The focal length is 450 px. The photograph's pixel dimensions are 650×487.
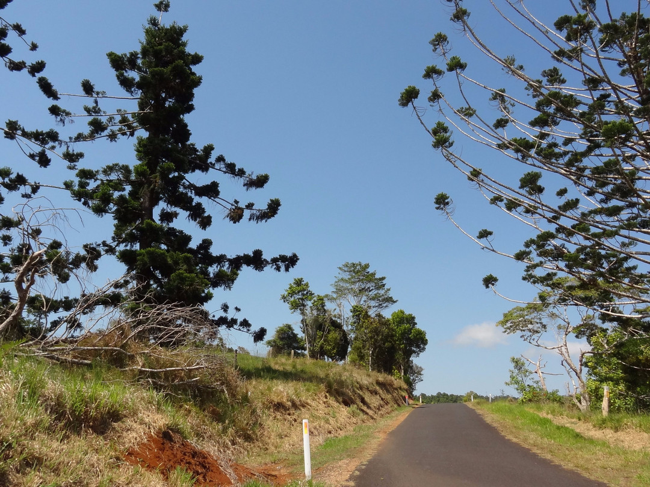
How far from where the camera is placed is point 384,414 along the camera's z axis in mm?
24266

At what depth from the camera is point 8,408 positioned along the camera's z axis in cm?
420

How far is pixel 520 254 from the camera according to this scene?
39.9 ft

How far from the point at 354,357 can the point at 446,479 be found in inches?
1468

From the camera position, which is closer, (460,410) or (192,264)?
(192,264)

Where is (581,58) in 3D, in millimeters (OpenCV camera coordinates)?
(5090, -3667, 8852)

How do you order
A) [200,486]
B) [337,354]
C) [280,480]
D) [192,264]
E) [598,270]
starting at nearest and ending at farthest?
[200,486]
[280,480]
[598,270]
[192,264]
[337,354]

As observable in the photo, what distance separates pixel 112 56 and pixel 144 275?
7.96 meters

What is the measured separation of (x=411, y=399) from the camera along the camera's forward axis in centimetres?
4619

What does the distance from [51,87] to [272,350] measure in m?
16.3

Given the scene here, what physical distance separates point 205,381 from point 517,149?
905 centimetres

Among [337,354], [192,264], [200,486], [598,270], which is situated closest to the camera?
[200,486]

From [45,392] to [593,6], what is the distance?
37.9ft

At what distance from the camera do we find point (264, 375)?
1576cm

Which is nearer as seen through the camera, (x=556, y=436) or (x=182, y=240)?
(x=556, y=436)

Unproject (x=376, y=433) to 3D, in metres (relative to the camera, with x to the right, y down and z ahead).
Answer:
(1.74, 6.39, 15.03)

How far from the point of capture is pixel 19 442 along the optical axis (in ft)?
13.2

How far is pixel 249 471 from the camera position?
7.60 metres

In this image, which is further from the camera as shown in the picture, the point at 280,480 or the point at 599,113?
the point at 599,113

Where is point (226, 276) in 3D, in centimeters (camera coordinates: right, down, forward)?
(-362, 123, 1638)

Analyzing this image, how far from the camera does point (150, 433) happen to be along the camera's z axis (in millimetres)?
6098

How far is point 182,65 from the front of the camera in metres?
15.6

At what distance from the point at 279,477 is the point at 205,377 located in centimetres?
331
